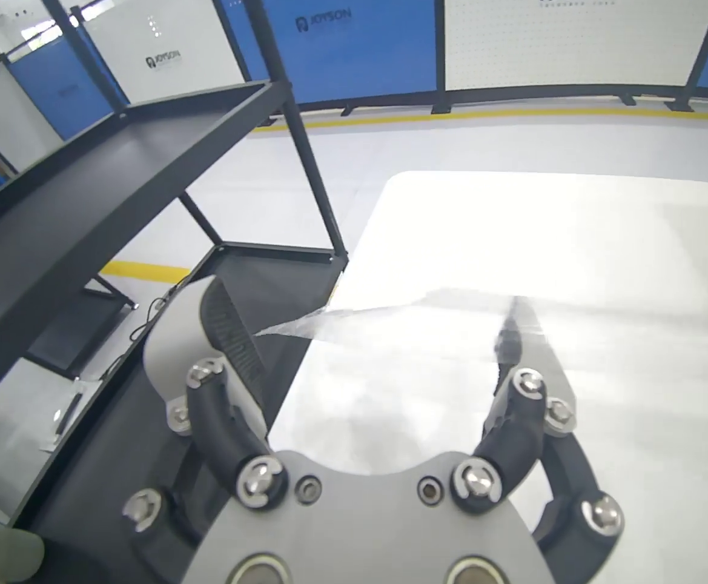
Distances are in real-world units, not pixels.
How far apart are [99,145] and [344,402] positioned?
0.558 meters

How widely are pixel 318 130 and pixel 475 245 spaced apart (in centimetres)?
228.9

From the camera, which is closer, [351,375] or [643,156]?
[351,375]

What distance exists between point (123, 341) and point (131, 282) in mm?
353

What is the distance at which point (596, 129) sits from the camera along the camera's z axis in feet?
4.922

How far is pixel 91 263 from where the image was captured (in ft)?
0.727

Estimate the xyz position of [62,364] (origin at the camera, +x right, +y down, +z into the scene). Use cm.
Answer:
(-115.3, 28.6, 113.6)

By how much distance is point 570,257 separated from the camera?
244mm

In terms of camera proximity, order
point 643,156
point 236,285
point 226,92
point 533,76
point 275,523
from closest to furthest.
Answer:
1. point 275,523
2. point 226,92
3. point 236,285
4. point 643,156
5. point 533,76

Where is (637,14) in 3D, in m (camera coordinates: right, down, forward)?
(1.536, -1.520, 1.239)

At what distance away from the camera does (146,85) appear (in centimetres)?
237.1

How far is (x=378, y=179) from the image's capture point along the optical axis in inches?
63.72

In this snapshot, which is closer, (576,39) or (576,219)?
(576,219)

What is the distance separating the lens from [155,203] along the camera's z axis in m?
0.262

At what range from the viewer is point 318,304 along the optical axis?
593mm

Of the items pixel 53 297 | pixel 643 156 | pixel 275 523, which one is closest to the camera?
pixel 275 523

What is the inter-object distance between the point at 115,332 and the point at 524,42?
2657mm

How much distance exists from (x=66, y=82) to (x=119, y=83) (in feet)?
1.462

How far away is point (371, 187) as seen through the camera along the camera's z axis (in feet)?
5.183

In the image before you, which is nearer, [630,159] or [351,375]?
[351,375]

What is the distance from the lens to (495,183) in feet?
1.073

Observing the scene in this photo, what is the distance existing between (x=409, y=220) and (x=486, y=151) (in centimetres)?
161.3

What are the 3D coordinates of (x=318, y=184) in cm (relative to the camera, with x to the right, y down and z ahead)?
(-6.3, -19.3, 51.8)
